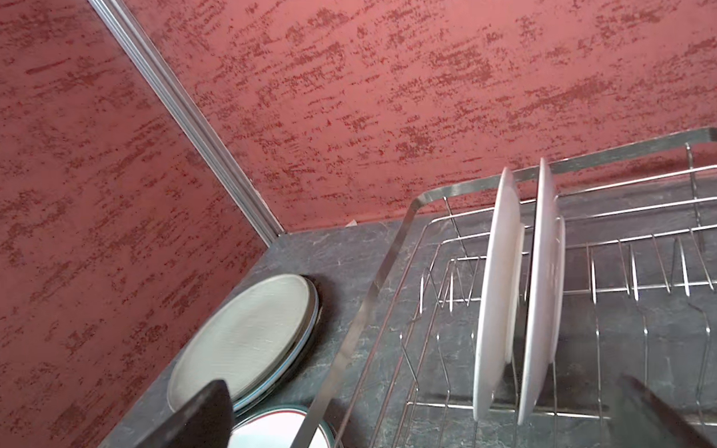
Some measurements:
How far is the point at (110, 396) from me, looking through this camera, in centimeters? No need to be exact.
roughly 70 cm
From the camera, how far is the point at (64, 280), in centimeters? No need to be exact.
roughly 66 cm
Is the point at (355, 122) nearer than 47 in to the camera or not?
yep
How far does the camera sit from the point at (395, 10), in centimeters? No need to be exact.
roughly 46 cm
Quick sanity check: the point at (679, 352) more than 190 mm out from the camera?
yep
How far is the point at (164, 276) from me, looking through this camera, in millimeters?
roughly 763 mm
